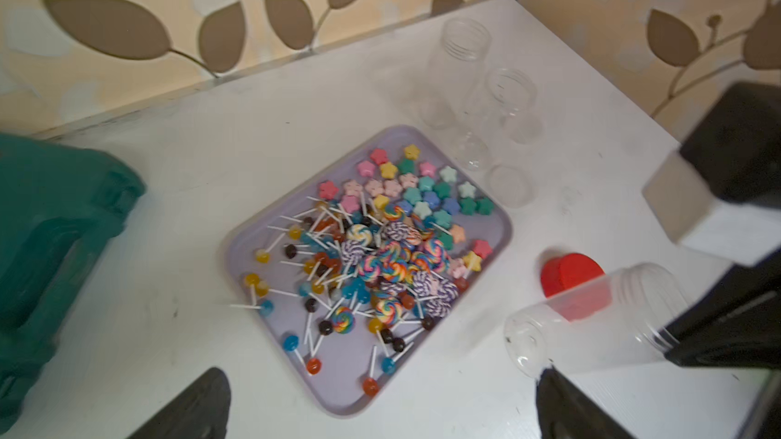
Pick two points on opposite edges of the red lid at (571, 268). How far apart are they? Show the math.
True size ≈ 6.5 cm
Edges: (541, 282), (592, 260)
Size in pixels = sqrt((592 - 541)^2 + (282 - 260)^2) = 56 px
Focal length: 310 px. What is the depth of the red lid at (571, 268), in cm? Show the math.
Distance from the camera = focal length * true size / size in pixels = 310 * 6.5 / 56 = 36.0 cm
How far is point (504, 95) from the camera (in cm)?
36.0
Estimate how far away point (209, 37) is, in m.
0.436
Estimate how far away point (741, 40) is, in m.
0.485
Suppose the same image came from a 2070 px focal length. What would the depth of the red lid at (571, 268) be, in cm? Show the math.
Distance from the camera = focal length * true size / size in pixels = 2070 * 6.5 / 56 = 240.3 cm
